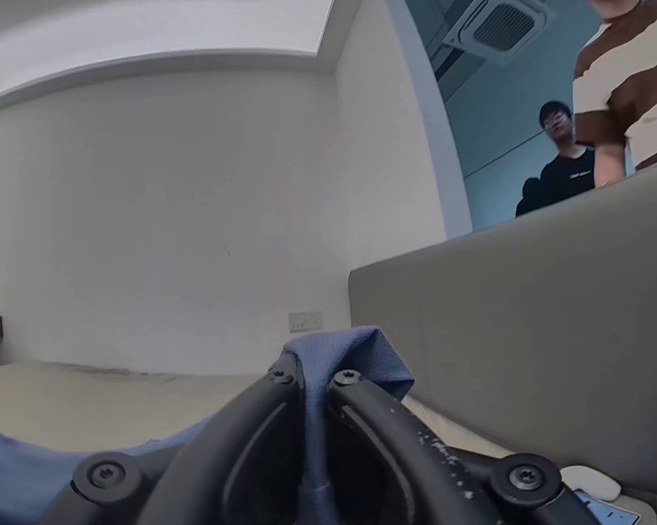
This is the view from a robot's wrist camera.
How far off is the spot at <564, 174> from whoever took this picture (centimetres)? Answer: approx. 114.9 centimetres
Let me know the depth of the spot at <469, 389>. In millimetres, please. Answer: approx. 618 millimetres
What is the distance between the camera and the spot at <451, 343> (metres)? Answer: approx. 0.689 metres
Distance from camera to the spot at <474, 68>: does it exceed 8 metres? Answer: no
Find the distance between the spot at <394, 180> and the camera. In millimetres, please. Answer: approx. 1076 millimetres
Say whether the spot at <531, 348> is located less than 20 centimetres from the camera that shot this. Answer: no
